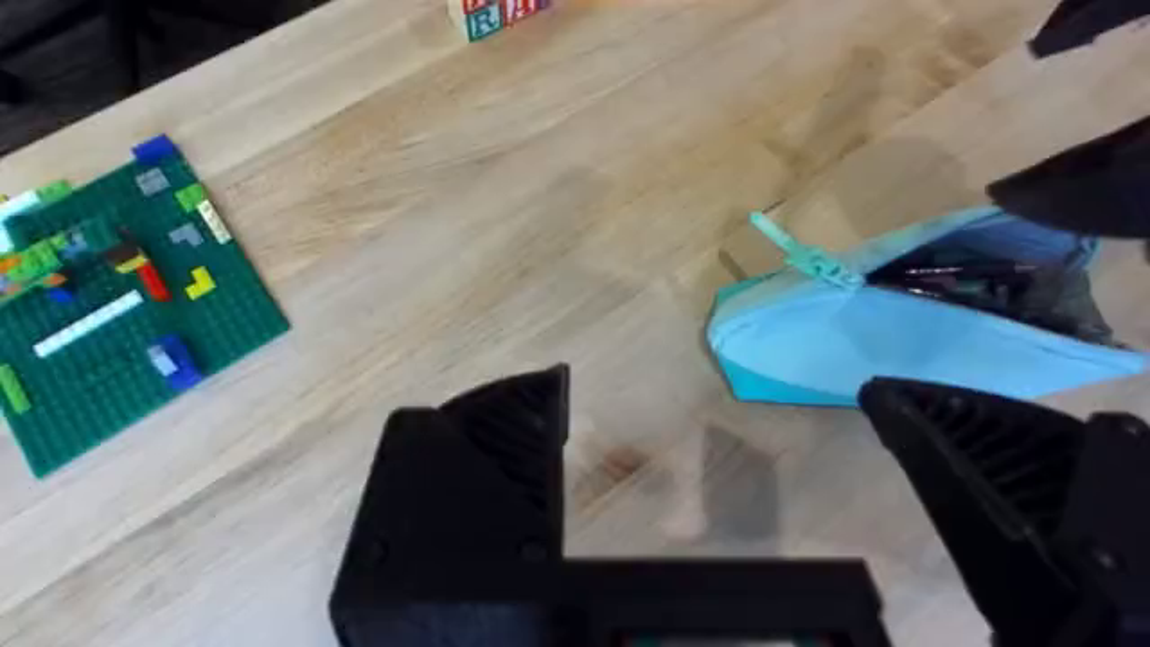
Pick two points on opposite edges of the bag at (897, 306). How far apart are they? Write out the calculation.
Real span ≈ 23.0 cm
Edge pixels: (711, 312), (1090, 301)
Span in the image = √((1090 - 711)² + (312 - 301)²) = 379 px
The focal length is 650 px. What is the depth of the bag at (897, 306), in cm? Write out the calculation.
Distance from the camera = focal length × real span / span in the image = 650 × 23.0 / 379 = 39.4 cm
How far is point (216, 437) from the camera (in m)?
0.39
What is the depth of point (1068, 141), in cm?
49.3
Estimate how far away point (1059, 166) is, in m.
0.22
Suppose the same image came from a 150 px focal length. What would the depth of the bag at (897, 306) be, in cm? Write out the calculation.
Distance from the camera = focal length × real span / span in the image = 150 × 23.0 / 379 = 9.1 cm
